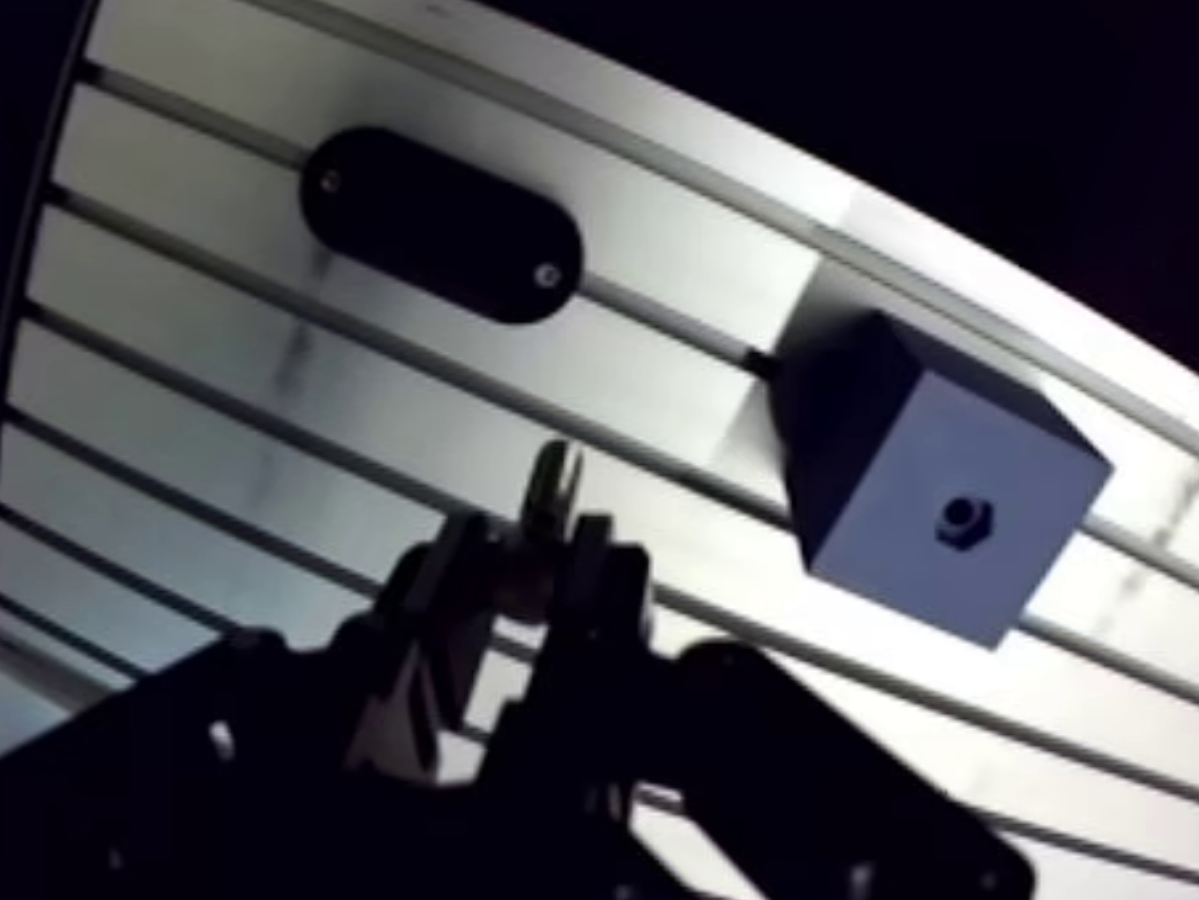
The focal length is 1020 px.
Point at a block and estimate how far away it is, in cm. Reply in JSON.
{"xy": [948, 475], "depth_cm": 30.1}
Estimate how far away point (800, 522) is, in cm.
33.6
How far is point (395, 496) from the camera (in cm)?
37.4
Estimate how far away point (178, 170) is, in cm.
32.3
